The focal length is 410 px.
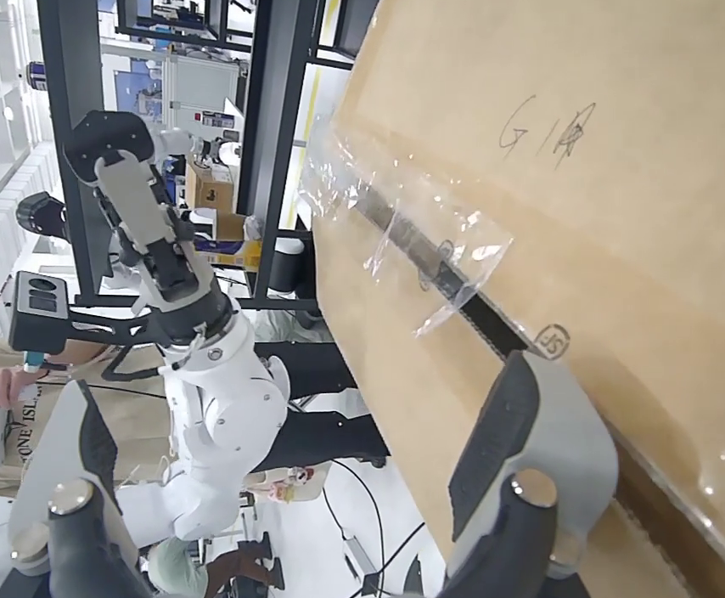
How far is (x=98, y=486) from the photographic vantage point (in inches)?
2.74

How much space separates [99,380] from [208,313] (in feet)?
2.318

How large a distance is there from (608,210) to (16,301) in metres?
0.325

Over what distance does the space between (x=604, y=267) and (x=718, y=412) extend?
0.042 metres

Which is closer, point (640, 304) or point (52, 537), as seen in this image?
point (52, 537)

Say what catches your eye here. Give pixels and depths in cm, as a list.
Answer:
- tape (434, 255): 16.8 cm
- box (628, 145): 11.2 cm

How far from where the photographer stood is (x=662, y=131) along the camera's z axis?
10.5 cm

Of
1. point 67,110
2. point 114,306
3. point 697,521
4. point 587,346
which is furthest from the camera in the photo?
point 114,306

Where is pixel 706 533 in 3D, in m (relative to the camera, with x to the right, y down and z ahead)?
(0.070, 0.048, 0.083)

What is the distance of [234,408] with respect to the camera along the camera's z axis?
0.354 m

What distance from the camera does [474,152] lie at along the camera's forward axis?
15.8 centimetres

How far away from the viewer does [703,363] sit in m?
0.090

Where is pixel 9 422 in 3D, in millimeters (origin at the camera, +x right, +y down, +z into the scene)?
(-775, 272, 783)

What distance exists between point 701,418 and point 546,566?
5.0cm

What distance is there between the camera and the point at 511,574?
6.3 cm

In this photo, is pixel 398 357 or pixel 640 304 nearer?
pixel 640 304

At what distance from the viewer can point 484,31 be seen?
165 millimetres

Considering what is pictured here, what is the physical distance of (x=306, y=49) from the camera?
641 millimetres
